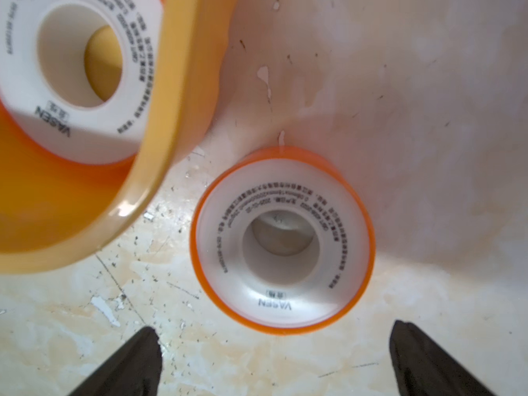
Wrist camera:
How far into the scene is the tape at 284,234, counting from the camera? 12.8 cm
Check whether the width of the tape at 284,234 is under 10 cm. Yes
